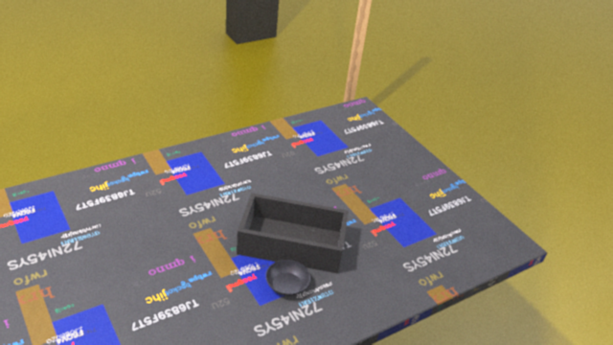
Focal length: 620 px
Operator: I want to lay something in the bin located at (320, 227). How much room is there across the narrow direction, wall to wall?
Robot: around 9.4 cm
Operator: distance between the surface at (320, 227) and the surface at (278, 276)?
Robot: around 15.2 cm
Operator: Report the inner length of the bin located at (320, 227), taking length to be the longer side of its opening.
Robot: around 17.7 cm
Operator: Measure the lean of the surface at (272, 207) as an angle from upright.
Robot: around 0 degrees
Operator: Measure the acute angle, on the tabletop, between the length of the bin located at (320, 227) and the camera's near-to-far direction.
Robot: around 85 degrees
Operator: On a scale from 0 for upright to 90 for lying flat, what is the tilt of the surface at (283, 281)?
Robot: around 90 degrees
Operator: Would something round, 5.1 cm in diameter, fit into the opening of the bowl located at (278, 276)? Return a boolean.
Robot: true
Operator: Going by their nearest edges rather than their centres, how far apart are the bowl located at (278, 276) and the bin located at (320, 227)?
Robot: around 1.0 cm
